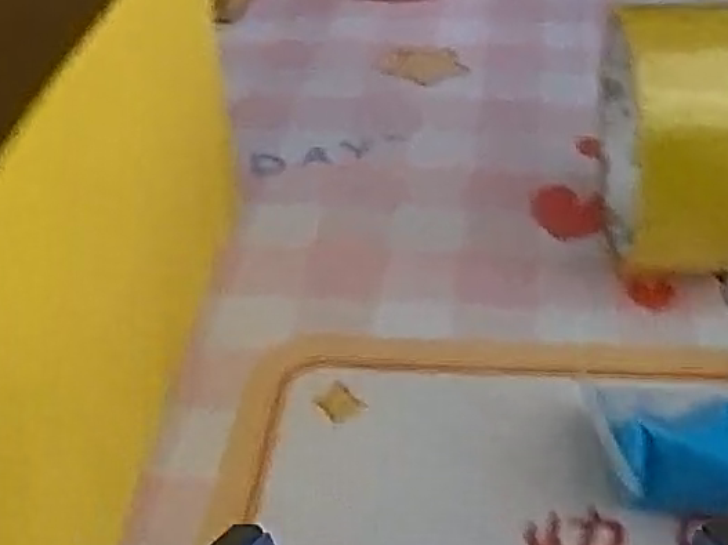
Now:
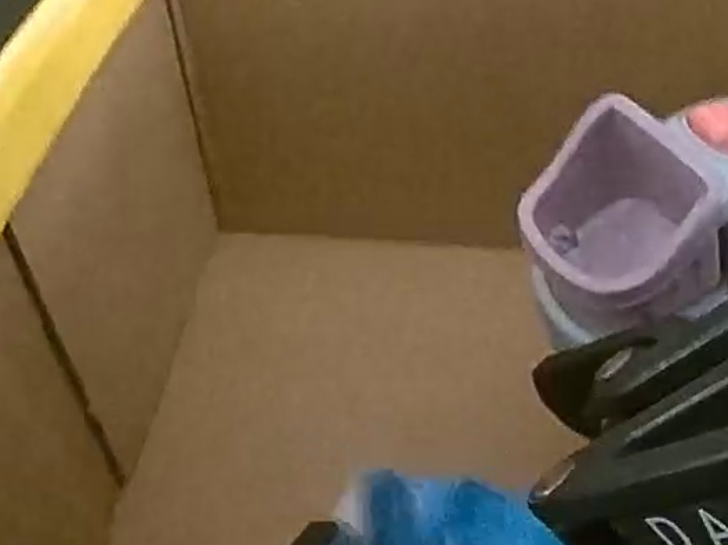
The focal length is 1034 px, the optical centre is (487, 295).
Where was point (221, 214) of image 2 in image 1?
out of view
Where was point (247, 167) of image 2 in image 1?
out of view
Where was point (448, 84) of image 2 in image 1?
out of view
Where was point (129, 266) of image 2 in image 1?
out of view
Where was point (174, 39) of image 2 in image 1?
out of view
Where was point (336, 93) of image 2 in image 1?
out of view
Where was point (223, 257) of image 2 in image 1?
out of view
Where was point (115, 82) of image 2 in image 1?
out of view
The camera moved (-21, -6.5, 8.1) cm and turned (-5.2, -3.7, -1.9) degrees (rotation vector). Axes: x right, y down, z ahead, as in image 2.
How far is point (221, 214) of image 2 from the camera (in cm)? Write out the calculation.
Same point in image 1: out of view, so can't triangulate
Depth ≈ 30.0 cm
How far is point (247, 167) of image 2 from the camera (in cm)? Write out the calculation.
Same point in image 1: out of view, so can't triangulate
Depth ≈ 28.6 cm
